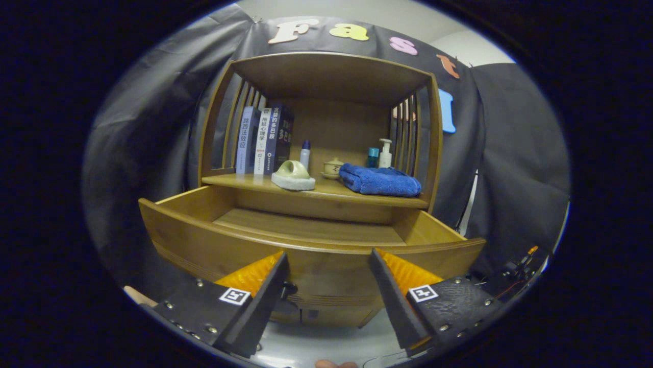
The estimated depth of point [271, 192] from the camera is 32.9 cm.
The camera is separated from point [287, 189] by 33.0 cm.
From the viewpoint of this photo, point [227, 147] is 42.2 cm away.
In camera coordinates, point [330, 111] has a depth of 62.7 cm.
Comparing how far point [263, 106] and point [411, 103] are from the camera, the farther is point [263, 106].
The distance between the lens and point [386, 219] is 49.0 cm.
